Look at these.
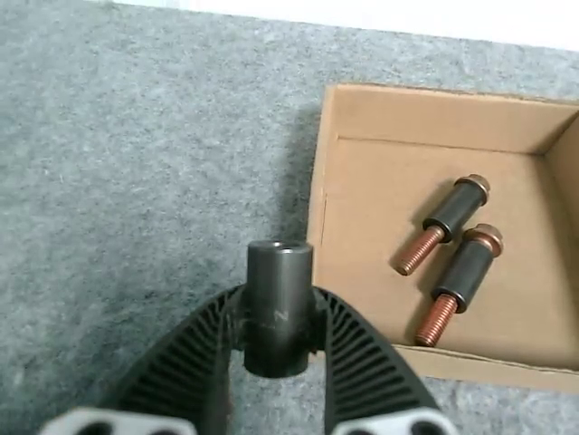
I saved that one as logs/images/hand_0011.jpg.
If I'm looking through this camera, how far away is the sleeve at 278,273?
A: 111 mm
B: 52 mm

A

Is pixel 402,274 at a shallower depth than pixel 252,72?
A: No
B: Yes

B

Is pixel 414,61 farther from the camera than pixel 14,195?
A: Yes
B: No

A

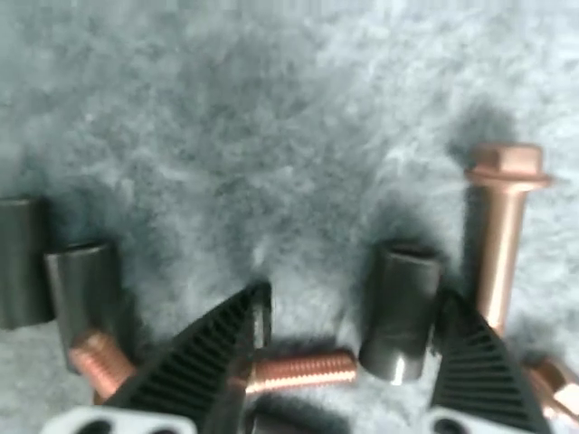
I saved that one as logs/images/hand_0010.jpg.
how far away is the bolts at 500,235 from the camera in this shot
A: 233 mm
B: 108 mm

B

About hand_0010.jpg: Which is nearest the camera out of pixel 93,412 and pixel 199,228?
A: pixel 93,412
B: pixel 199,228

A

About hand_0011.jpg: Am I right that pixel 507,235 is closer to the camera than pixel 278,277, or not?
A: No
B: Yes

A

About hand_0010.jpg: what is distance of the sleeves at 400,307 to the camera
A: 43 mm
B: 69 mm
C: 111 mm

C

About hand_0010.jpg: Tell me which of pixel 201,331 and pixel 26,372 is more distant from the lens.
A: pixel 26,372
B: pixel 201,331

A

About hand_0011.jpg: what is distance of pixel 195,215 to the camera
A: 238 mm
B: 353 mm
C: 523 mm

A

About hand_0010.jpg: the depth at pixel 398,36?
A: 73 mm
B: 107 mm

B

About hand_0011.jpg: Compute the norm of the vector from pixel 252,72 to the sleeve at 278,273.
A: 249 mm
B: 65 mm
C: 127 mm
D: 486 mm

A

